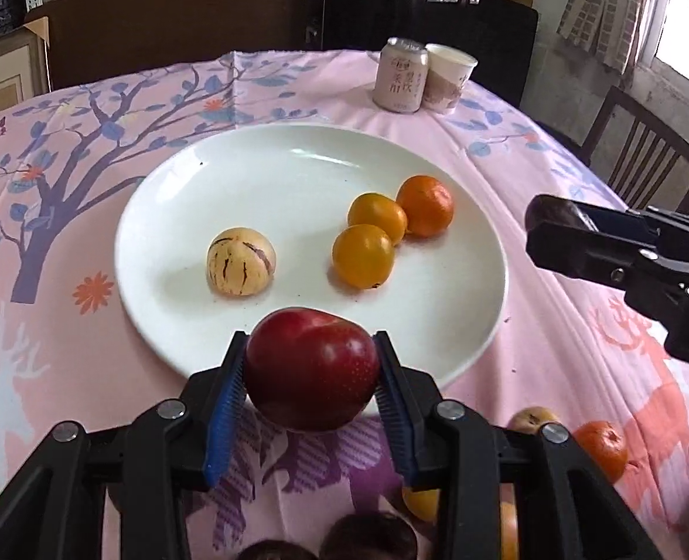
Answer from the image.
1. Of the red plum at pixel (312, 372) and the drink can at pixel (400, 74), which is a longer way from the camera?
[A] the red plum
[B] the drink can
B
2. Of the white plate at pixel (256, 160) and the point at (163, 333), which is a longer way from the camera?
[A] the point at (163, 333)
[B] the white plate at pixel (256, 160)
B
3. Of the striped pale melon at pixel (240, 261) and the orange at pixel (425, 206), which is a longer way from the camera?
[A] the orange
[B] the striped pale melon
A
